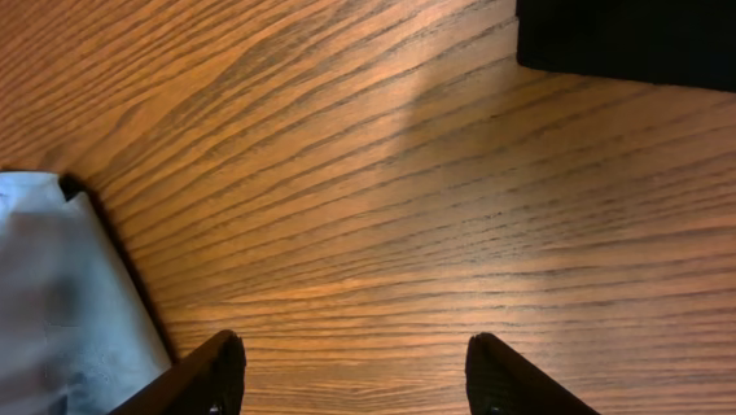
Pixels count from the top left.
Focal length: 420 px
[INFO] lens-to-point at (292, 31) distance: 0.168 metres
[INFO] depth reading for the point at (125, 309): 0.272 metres
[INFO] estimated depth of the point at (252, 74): 0.181 metres
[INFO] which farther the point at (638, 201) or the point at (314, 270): The point at (314, 270)
